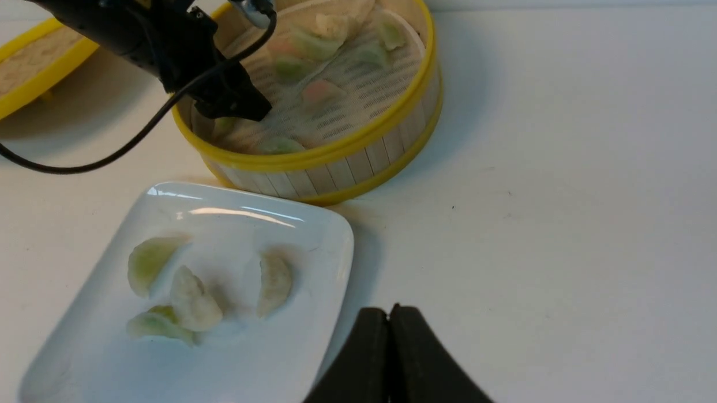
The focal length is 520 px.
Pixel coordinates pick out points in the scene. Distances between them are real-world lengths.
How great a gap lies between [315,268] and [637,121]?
304mm

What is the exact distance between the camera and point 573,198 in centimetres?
42.5

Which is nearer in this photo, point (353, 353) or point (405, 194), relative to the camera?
point (353, 353)

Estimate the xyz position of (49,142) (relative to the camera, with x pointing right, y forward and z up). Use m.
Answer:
(-0.361, 0.626, 0.069)

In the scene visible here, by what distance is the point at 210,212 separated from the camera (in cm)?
49.6

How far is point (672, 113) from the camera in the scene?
44.7cm

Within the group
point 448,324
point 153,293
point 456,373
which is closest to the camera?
point 456,373

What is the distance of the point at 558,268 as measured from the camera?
0.40m

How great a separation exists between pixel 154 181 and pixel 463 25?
36.8 cm

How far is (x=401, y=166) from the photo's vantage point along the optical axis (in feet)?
1.57

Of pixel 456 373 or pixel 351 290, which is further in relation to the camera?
pixel 351 290

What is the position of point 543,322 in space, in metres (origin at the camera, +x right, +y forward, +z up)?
(0.134, 0.375, -0.088)

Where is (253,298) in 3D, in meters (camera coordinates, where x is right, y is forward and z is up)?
(-0.087, 0.437, -0.081)

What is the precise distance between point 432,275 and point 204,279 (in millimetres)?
198

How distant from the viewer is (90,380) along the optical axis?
1.419 feet

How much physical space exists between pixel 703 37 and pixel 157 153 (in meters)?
0.56

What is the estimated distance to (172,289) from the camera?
43.7 centimetres

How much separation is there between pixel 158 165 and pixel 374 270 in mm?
276

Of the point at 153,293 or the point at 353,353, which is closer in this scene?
the point at 353,353

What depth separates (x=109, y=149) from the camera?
23.34 inches

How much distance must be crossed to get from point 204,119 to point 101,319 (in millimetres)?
205

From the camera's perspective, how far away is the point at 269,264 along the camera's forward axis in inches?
17.21

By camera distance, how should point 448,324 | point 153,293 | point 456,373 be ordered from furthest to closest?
point 153,293, point 448,324, point 456,373
